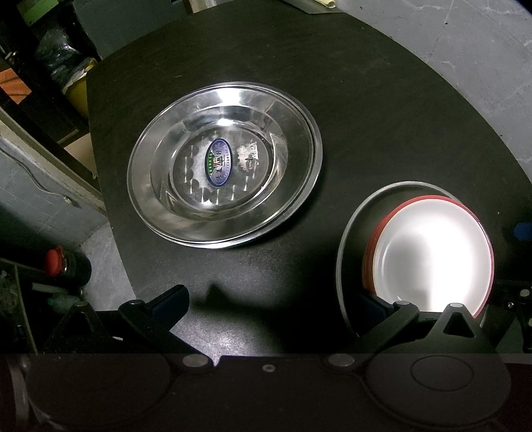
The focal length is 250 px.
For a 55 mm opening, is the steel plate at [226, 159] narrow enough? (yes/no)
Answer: yes
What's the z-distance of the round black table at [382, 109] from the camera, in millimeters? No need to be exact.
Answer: 238 mm
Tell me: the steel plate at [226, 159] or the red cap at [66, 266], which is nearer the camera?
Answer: the steel plate
